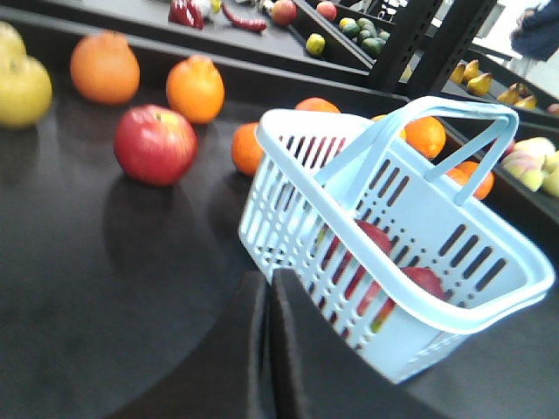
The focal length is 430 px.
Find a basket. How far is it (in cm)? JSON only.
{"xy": [333, 169], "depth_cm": 35.1}
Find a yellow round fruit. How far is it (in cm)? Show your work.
Position in the image: (26, 87)
Edges: (26, 56), (26, 127)
Size in the image = 127 - 56 = 71 px
True size ≈ 8.5 cm
Depth = focal length · true size / size in the image = 430 · 8.5 / 71 = 51.5 cm
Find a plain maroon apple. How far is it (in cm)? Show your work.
Position in the image: (155, 140)
Edges: (115, 132), (194, 158)
Size in the image = √((194 - 115)² + (158 - 132)²) = 83 px
True size ≈ 9.3 cm
Depth = focal length · true size / size in the image = 430 · 9.3 / 83 = 48.2 cm
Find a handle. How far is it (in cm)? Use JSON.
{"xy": [377, 139], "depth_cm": 31.8}
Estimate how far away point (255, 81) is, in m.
0.814
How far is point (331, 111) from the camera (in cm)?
73.4
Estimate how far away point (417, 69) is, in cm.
107.4
